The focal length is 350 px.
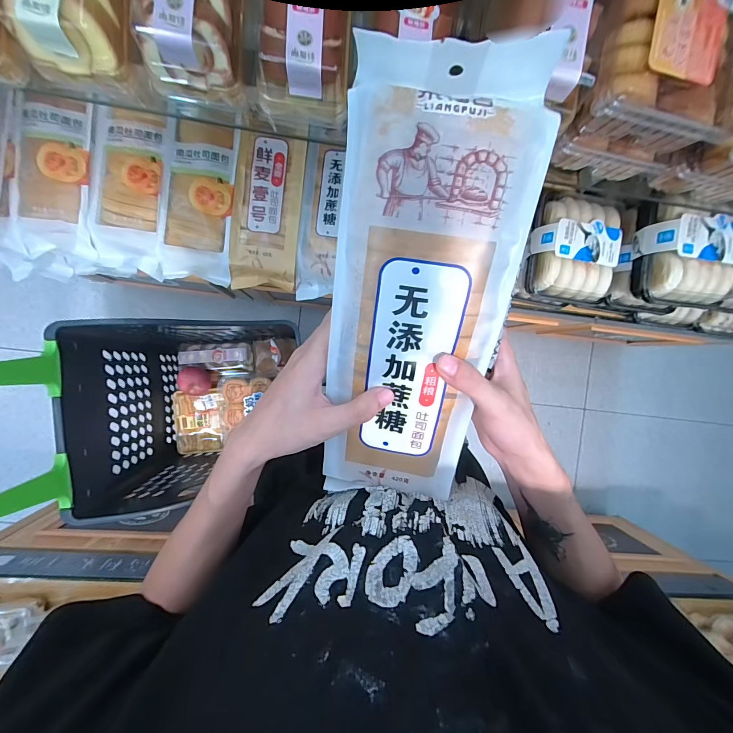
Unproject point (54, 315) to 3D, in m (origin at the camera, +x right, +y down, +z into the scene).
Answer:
(-1.125, -0.182, 1.262)

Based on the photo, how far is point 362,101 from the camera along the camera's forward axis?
192 millimetres

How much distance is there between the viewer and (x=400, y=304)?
0.22 m

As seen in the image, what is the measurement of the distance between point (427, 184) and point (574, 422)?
1458mm

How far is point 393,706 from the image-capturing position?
15.5cm

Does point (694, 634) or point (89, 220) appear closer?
point (694, 634)

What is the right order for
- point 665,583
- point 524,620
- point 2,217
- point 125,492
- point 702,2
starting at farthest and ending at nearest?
point 665,583 → point 125,492 → point 2,217 → point 702,2 → point 524,620

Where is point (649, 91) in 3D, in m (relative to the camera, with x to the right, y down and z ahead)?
(0.280, -0.272, 0.346)

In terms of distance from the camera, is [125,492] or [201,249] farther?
[125,492]

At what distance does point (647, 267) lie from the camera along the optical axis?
24.05 inches

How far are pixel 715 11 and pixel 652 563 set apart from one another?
1.36 m

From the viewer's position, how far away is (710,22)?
1.116 feet

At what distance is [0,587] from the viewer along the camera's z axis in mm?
800

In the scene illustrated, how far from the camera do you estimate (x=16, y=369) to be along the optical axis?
585mm

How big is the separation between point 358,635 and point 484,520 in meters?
0.15

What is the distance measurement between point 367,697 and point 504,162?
0.901 ft

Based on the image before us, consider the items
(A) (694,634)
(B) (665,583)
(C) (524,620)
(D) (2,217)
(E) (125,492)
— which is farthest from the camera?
(B) (665,583)

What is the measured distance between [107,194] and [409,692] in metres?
0.78

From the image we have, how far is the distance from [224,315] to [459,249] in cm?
126.6

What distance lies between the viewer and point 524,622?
19.7 cm

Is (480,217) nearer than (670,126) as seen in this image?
Yes

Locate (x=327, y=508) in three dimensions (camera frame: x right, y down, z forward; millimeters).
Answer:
(-34, 122, 301)

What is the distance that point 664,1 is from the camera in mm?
334
